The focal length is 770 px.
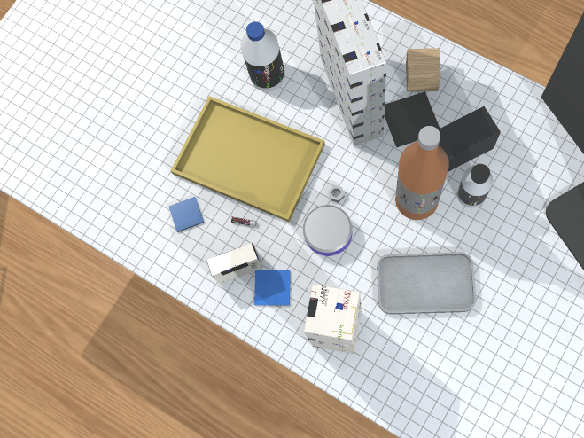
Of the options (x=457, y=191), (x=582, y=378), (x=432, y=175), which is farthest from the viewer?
(x=457, y=191)

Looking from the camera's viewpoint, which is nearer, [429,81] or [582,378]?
[582,378]

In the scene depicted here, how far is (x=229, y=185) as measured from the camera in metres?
1.40

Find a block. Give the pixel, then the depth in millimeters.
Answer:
[423, 69], 1363 millimeters

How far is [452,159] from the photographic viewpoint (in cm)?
130.5

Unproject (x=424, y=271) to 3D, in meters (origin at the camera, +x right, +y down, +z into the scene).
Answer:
(0.226, 0.090, 1.320)

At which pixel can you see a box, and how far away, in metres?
(333, 318), 1.124 metres

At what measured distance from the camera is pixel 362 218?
1359mm

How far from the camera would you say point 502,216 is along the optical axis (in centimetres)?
133.6

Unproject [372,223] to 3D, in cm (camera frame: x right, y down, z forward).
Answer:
(14.2, 0.9, 135.5)

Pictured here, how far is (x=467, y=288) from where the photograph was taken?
1.30 meters

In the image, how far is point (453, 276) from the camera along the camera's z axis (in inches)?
51.69

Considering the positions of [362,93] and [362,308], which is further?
[362,308]

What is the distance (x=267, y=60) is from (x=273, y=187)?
22.4 centimetres

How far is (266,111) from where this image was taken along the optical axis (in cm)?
143.2

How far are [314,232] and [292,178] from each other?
12.2cm

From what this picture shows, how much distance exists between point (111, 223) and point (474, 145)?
65.7 cm

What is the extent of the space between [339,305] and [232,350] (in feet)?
3.92

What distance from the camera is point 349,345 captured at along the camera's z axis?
118.1 centimetres
